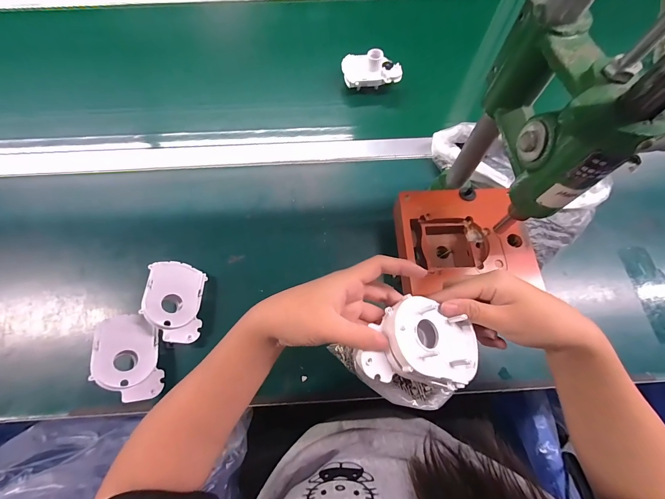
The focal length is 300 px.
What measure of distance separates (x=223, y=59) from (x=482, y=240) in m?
1.032

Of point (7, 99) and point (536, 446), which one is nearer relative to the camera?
point (536, 446)

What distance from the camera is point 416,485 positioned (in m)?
0.269

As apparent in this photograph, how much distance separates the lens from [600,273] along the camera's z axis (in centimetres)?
41.2

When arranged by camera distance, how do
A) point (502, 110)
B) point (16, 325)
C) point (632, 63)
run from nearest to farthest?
1. point (632, 63)
2. point (502, 110)
3. point (16, 325)

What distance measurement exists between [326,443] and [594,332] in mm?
330

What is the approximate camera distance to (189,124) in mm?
1072

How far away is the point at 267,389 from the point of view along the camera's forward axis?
0.357 meters

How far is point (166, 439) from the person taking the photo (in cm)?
25.3

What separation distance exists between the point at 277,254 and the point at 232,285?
7.4 centimetres

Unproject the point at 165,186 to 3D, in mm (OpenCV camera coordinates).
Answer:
(-258, -97, 463)

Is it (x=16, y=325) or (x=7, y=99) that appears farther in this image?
(x=7, y=99)

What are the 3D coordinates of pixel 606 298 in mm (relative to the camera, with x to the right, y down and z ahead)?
(367, 66, 402)

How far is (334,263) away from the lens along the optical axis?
42.8 centimetres

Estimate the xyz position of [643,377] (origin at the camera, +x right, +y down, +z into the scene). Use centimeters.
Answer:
(37.6, 15.4, 36.2)

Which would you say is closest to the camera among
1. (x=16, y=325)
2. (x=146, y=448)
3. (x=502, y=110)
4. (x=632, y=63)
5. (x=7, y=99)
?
(x=632, y=63)

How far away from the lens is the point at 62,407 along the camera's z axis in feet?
1.189

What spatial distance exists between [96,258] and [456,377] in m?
0.479

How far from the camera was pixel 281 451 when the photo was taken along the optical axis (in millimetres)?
450

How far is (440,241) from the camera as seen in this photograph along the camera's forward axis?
1.301ft

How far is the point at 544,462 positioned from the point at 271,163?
2.077 ft

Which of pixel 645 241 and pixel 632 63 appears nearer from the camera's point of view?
pixel 632 63

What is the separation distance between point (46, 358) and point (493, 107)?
59.1 centimetres
